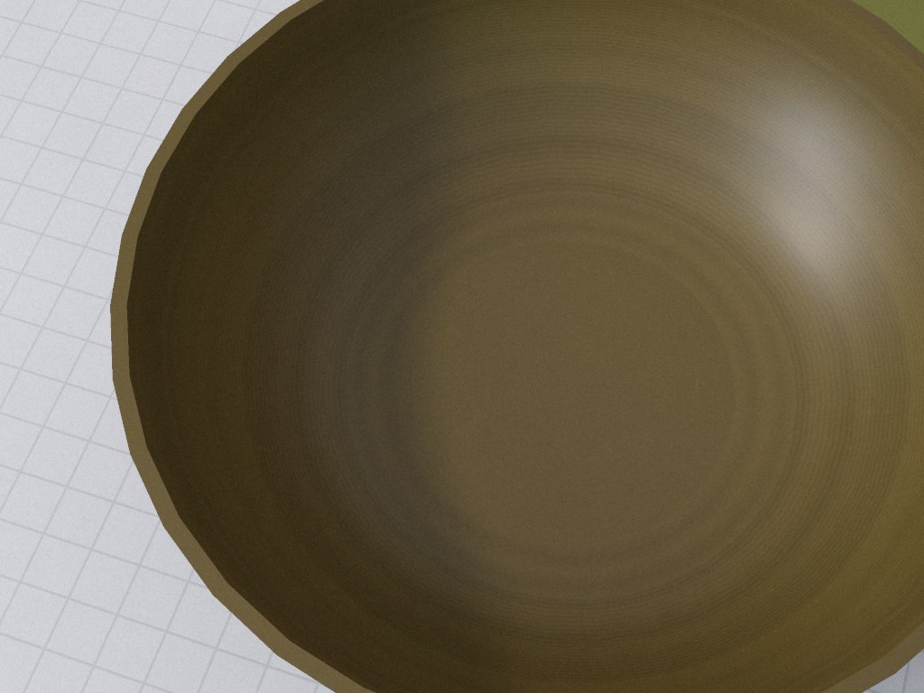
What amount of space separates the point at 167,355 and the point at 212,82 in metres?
0.055

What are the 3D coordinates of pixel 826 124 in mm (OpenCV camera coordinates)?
(76, -46, 289)

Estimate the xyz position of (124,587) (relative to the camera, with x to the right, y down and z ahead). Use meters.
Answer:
(-0.067, 0.048, 0.276)

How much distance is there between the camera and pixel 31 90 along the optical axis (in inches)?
13.03

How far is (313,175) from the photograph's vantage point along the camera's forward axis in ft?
0.963

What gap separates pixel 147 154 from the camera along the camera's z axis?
32.2 cm

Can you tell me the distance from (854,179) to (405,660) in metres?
0.135

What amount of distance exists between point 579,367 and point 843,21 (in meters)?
0.087

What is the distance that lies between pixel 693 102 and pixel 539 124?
0.034 meters

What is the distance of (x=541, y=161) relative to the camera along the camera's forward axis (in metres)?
0.308

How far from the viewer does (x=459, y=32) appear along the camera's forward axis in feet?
0.977

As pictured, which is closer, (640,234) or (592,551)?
(592,551)

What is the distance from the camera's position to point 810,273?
0.292 metres

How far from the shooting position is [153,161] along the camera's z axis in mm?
263

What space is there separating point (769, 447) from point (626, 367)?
3.3 cm

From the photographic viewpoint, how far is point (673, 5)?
0.294 metres

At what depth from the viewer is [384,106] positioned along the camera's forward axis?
299 mm

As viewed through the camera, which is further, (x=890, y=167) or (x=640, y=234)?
(x=640, y=234)

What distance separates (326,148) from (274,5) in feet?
0.214

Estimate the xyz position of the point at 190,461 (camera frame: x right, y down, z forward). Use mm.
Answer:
(-49, 21, 251)
